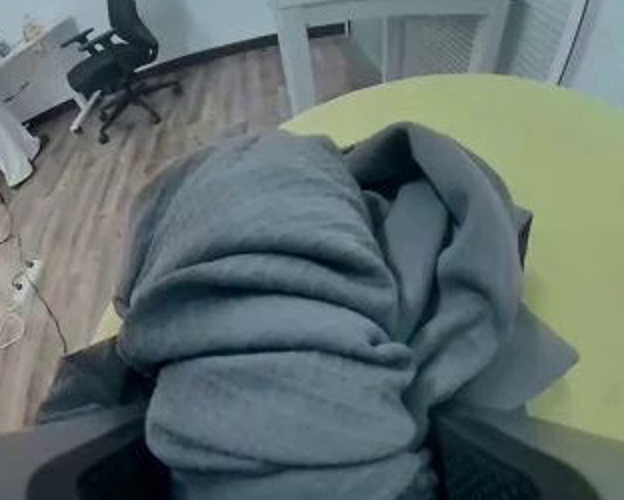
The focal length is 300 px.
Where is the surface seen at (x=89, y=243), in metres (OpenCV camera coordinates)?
(-1.039, -0.034, 1.217)

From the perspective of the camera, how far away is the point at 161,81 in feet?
6.641

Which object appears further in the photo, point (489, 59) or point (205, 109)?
point (205, 109)

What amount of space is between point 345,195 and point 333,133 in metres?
0.234

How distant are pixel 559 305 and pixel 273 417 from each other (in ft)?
0.733

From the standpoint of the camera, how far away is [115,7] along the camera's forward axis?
126.4 centimetres

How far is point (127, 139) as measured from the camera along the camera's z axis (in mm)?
1648

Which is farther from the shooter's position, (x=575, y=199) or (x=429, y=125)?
(x=429, y=125)

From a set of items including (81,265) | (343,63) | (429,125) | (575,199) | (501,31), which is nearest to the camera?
(575,199)

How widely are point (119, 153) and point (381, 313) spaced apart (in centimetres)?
199.1

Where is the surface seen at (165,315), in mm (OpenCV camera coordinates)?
(-33, 15, 64)

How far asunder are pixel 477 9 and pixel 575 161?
1.828 ft

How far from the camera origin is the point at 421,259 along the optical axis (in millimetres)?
83

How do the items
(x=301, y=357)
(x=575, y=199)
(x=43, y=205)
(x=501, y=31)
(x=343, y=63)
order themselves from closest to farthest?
(x=301, y=357)
(x=575, y=199)
(x=501, y=31)
(x=43, y=205)
(x=343, y=63)

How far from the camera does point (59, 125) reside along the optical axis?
1.969m

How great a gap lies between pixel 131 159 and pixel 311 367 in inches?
73.46

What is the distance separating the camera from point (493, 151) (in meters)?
0.261

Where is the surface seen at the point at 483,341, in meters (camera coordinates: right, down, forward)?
(0.047, 0.025, 0.076)

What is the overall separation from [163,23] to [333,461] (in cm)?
269.3

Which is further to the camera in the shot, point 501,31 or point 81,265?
point 81,265

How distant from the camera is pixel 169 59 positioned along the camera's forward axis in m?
2.030

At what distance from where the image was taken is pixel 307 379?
58 millimetres

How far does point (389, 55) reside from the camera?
4.342ft
